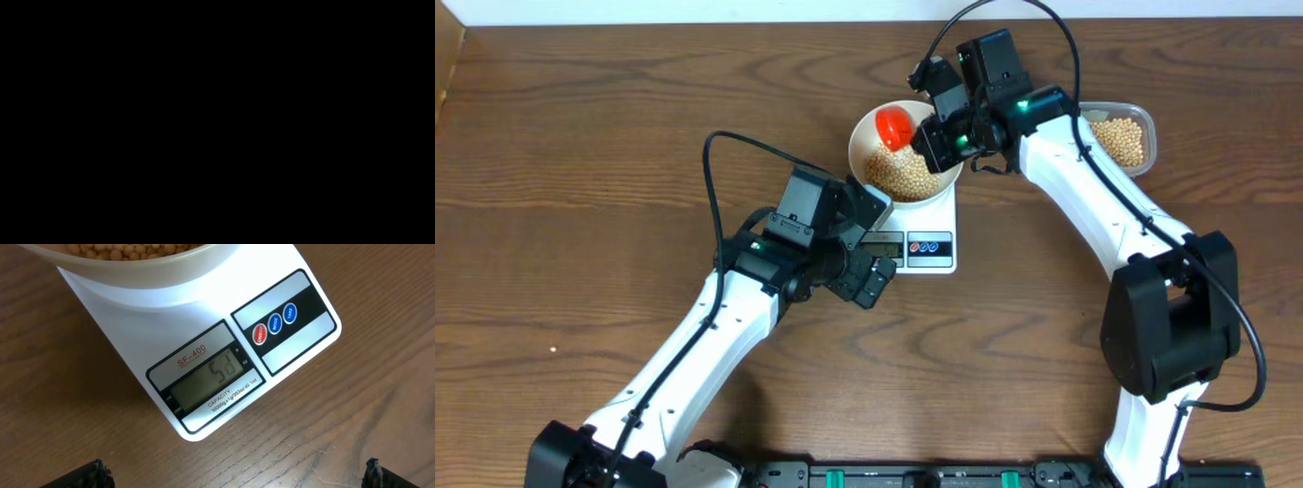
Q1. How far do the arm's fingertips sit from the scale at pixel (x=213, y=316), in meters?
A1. About 0.13 metres

